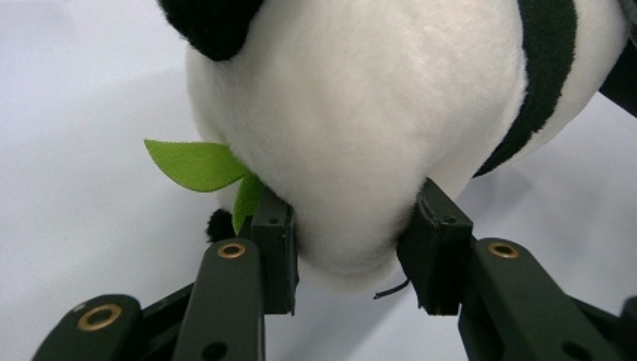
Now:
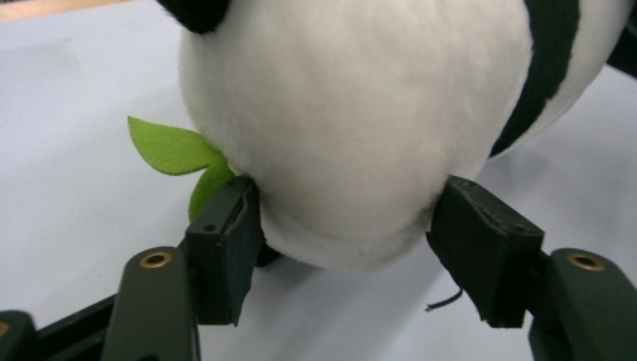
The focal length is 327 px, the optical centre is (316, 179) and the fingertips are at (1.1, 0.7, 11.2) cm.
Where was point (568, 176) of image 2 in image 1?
[549, 201]
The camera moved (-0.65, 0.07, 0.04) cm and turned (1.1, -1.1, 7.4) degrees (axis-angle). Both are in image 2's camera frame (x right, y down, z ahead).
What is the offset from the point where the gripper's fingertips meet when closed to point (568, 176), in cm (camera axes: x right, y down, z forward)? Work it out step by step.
Same point in image 1: (549, 201)
Lens distortion: small
Without the rotation = (549, 201) rotated by (-1.1, 1.1, -7.4) degrees = (560, 177)
Disparity in x = 560 - 568 = -8 px, too small to triangulate
Depth by eye ≈ 24.3 cm
Right of the camera ≈ 19.0 cm
Down from the camera ≈ -0.2 cm
Offset = (right, down, depth) - fingertips = (19.0, -0.2, 24.3) - (1.1, 0.7, 11.2) = (17.9, -0.9, 13.1) cm
Would the fingertips close on that exact spot? no
